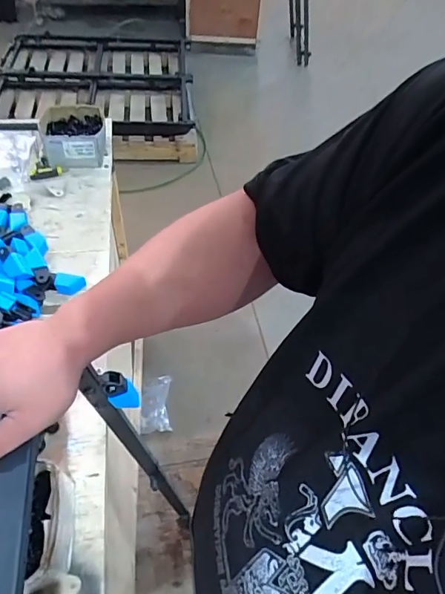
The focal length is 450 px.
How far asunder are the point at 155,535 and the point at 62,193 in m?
0.986

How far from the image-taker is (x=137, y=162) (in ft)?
8.984

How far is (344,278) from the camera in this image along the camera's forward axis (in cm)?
28.9

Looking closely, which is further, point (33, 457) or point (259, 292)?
point (259, 292)

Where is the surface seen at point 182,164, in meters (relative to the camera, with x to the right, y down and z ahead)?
(-0.229, -0.751, 2.555)

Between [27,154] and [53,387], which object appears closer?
[53,387]

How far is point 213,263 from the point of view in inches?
16.93

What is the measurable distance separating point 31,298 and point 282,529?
27.35 inches

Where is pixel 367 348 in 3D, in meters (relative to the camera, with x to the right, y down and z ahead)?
(0.087, 0.031, 0.269)

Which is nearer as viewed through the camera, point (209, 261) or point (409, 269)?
point (409, 269)

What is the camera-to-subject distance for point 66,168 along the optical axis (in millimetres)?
1170

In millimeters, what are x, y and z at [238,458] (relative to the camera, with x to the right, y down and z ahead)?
(13, 130, 362)

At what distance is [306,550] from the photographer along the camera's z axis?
0.282 metres

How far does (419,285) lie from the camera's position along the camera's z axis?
0.246 m

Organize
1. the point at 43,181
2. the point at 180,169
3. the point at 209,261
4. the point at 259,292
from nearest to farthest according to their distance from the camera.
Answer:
the point at 209,261 < the point at 259,292 < the point at 43,181 < the point at 180,169

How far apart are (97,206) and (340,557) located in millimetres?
955

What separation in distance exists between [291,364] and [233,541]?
0.451 ft

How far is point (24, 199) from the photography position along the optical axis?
1.099 meters

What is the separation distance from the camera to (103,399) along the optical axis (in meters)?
0.649

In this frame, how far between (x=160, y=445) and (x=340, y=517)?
128.8 cm

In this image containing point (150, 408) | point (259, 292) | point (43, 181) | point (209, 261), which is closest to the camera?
point (209, 261)

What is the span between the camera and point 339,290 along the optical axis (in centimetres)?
28.9

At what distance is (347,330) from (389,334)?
0.031 metres
